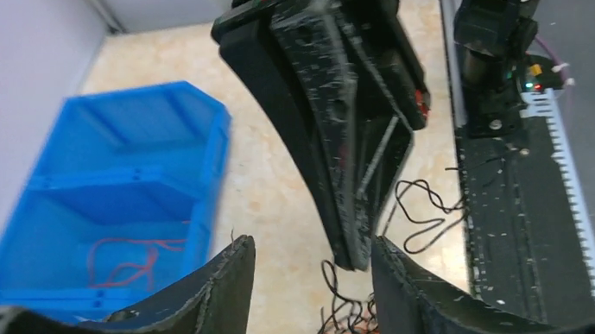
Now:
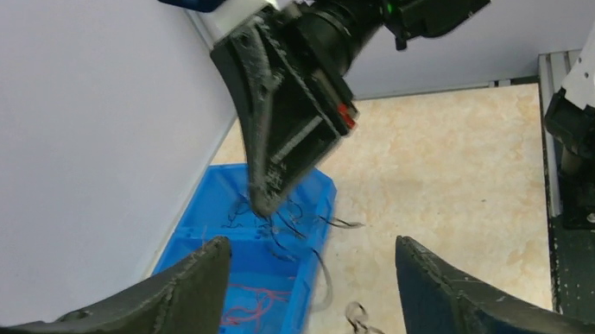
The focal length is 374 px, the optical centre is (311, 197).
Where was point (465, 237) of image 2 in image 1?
hidden
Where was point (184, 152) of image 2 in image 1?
[33, 85]
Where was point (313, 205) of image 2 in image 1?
[203, 136]
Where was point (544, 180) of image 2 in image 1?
[448, 91]
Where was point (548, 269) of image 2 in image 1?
[457, 181]
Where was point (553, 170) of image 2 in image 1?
[456, 80]
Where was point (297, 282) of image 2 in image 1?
[193, 226]
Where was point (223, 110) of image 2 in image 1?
[87, 30]
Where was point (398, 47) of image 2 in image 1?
moved
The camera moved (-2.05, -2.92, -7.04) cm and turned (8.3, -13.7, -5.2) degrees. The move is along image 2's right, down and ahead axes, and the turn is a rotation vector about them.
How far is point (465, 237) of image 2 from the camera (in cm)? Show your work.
In image 1: hidden, so can't triangulate
Estimated depth ≈ 56.3 cm
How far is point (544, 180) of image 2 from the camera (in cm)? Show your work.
In image 1: (448, 91)
Lens distortion: small
Without the rotation = (448, 91) rotated by (-8.3, 13.7, 5.2) degrees = (563, 156)
Parallax in y = 156 − 180 = -24 px
Pixels from centre = 156 − 197 = -41 px
Depth = (focal length × move down − pixels from centre × move ahead) / parallax = (374 × (-2.92) − (-41) × (-7.04)) / (-24) = (-1092.08 − 288.64) / (-24) = -1380.72 / (-24) = 57.5 cm
